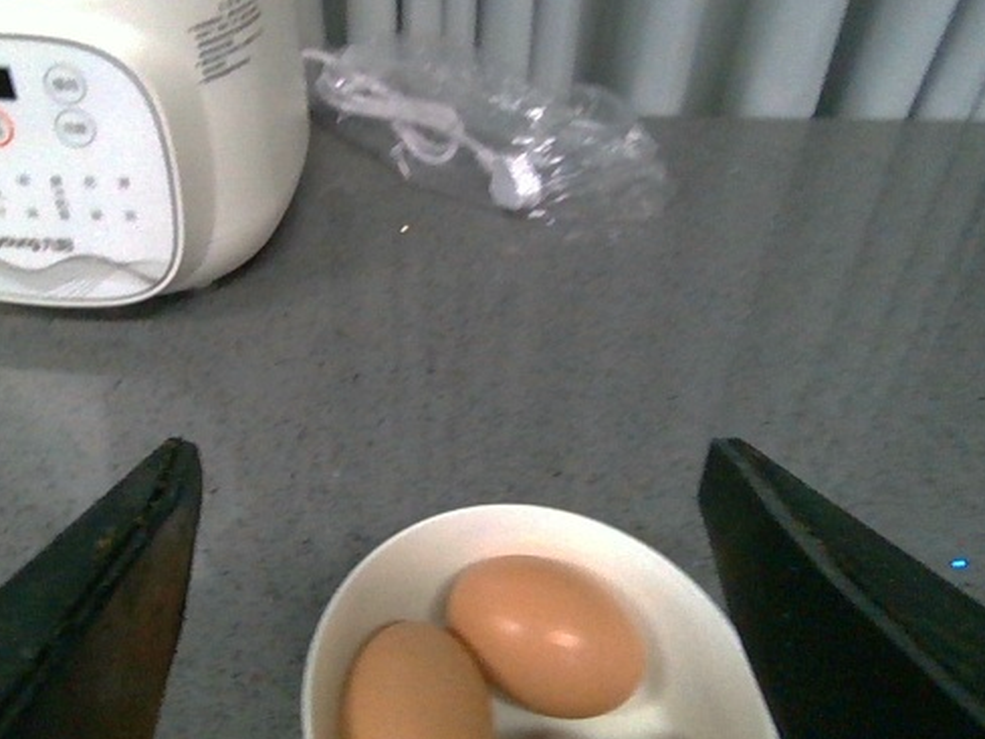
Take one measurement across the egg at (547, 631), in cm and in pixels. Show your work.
Real size ≈ 4.3 cm
Opposite edges: (487, 675), (607, 590)
Size in the image = √((607 - 487)² + (675 - 590)²) = 147 px
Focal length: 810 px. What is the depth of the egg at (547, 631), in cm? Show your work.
Distance from the camera = focal length · real size / size in the image = 810 · 4.3 / 147 = 23.7 cm
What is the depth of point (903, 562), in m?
0.074
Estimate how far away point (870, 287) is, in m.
0.420
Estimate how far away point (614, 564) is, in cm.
24.1
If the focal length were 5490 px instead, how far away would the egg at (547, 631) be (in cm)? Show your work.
Distance from the camera = focal length · real size / size in the image = 5490 · 4.3 / 147 = 160.6 cm
